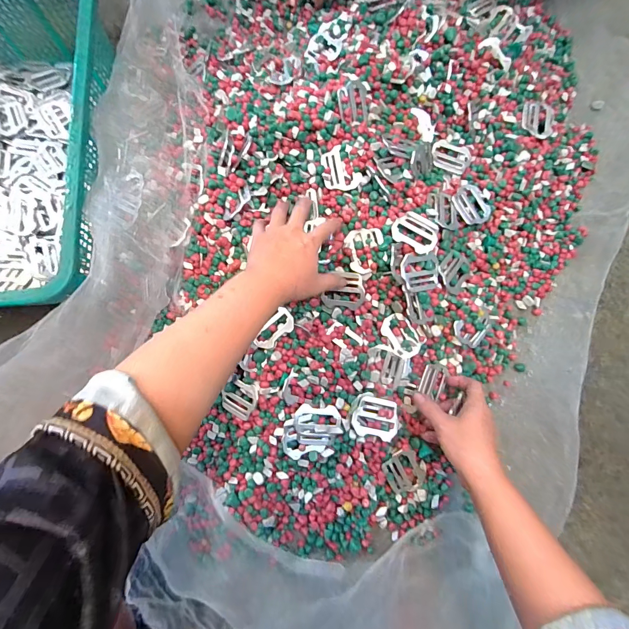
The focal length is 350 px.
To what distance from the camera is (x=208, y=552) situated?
45.5 cm

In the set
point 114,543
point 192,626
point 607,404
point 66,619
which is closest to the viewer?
point 66,619

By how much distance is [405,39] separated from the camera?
50.4 centimetres

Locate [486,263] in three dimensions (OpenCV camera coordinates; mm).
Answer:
(238, -71, 485)

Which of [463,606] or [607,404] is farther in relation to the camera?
[607,404]

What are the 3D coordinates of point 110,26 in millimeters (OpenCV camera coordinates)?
(-369, -520, 633)

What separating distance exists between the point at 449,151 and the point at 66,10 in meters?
0.611

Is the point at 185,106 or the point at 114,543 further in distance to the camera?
the point at 185,106

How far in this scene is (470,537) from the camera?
0.436 m

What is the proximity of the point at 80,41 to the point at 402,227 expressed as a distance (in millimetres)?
492

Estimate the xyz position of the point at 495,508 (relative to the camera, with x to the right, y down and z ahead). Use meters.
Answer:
(0.166, 0.178, 0.321)

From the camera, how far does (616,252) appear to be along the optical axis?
0.502m

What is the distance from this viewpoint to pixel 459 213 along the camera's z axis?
48.1 cm

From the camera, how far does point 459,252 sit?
476mm

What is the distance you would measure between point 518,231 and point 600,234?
0.397 feet

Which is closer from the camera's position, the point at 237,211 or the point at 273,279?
the point at 273,279

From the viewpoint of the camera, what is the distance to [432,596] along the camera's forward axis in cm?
38.9

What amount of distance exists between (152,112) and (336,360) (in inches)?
18.18

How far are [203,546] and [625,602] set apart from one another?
1.803ft

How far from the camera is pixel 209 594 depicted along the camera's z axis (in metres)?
0.411

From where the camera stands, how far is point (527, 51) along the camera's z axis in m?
0.557

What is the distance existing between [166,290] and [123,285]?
0.075 meters

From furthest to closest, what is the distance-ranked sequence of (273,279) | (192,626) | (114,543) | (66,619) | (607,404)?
(607,404), (192,626), (273,279), (114,543), (66,619)
